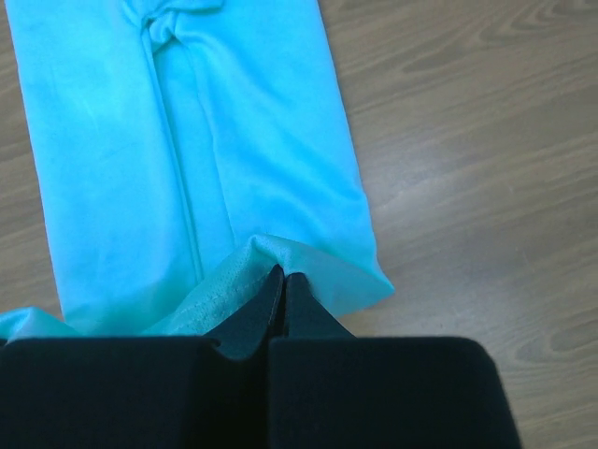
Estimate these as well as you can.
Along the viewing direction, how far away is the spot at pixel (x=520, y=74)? About 25.2 cm.
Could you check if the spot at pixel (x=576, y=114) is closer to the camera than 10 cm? No.
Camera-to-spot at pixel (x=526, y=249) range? About 24.8 cm.
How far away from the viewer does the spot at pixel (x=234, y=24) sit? About 25.8 cm.
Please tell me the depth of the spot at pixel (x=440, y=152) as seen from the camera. About 25.5 cm.
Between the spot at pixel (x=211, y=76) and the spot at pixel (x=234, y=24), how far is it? About 4.0 cm.
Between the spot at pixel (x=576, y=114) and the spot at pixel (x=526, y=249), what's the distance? About 9.9 cm.
